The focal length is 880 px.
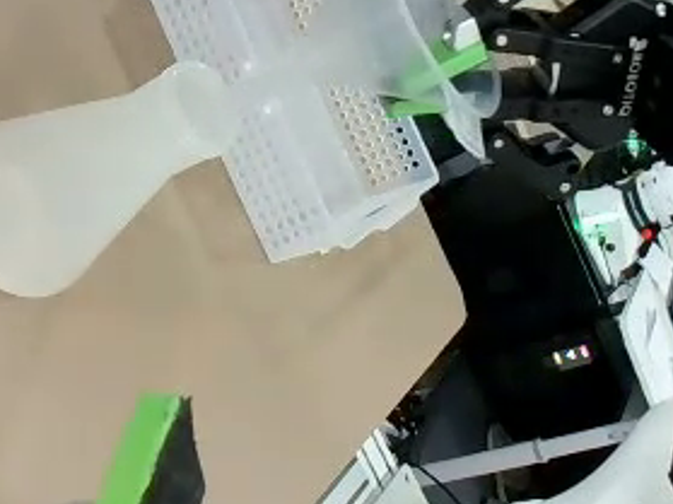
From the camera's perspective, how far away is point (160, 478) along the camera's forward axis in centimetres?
12.7

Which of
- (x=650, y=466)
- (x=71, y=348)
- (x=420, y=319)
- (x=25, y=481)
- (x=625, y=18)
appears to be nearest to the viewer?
(x=625, y=18)

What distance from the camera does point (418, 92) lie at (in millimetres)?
353

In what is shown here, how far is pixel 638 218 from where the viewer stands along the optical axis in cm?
177.9

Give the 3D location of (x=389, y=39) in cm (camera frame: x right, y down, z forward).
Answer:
(2.0, -8.2, 33.2)

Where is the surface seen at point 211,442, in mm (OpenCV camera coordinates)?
(-85, 128, 574)

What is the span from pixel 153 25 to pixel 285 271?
221 millimetres

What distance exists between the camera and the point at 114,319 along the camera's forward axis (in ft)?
1.766

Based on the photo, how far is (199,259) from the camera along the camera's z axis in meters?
0.622

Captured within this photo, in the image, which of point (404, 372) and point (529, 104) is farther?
point (404, 372)

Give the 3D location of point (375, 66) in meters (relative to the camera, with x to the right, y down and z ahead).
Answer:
(0.015, -0.074, 0.345)

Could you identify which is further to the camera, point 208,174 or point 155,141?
point 208,174

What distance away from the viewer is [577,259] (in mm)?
1840

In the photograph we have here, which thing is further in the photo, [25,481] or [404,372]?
[404,372]

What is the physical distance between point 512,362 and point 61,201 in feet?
8.059

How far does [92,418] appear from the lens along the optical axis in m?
0.499

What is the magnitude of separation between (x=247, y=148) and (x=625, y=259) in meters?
1.371

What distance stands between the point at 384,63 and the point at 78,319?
10.78 inches

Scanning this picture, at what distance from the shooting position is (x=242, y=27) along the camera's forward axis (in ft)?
2.093

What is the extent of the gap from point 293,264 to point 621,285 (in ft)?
4.371

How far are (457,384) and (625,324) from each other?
1.033 metres

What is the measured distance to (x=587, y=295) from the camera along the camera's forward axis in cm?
186.4

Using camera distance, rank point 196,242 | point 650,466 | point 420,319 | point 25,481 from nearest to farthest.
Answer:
point 25,481
point 196,242
point 650,466
point 420,319
